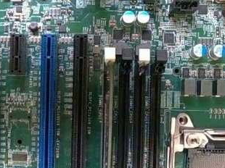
From the camera, how far is the ram @ <107, 117>?
[A] 18.4 cm
[B] 40.6 cm
[C] 27.4 cm
=> A
Depth estimate for the spot at <196, 148>, please.
[A] 36.9 cm
[B] 18.7 cm
=> B
How far away from the viewer does the motherboard @ <25, 146> sit?
[A] 27.8 cm
[B] 18.2 cm
[C] 42.6 cm
[D] 11.9 cm
=> B
depth from camera for the spot at <106, 148>
[A] 18.3 cm
[B] 66.5 cm
[C] 9.6 cm
[D] 34.9 cm
=> A
